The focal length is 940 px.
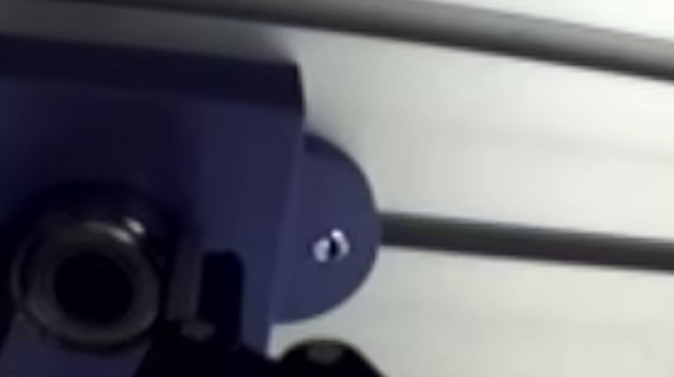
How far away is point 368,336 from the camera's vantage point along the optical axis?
23.1 cm

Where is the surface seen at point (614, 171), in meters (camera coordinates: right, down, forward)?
(0.066, -0.004, 0.215)

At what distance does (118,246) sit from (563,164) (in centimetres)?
10.3

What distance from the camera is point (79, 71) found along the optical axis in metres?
0.175

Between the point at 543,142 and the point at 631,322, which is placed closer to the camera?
the point at 543,142

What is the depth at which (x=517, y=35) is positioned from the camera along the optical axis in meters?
0.203

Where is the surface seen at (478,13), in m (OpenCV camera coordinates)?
(0.031, -0.038, 0.201)

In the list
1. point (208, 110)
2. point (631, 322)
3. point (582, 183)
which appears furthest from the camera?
point (631, 322)

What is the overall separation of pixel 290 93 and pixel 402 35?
0.106ft

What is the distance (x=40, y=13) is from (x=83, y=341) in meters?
0.069

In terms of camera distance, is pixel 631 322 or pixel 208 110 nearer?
pixel 208 110

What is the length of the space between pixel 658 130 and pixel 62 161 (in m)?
0.134

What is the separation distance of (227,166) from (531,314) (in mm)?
95

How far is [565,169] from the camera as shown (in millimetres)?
213

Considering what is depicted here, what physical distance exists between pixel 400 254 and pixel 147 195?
68mm

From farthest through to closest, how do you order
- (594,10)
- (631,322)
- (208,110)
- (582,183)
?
(631,322) > (582,183) > (594,10) > (208,110)

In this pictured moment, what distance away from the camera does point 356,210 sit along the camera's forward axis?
0.204 m

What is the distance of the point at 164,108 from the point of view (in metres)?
0.174

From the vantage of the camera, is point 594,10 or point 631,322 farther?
point 631,322

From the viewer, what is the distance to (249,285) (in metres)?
0.190

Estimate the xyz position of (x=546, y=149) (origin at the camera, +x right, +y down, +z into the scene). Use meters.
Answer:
(0.048, -0.009, 0.211)

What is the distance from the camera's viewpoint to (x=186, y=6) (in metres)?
0.193

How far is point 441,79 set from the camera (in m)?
0.201
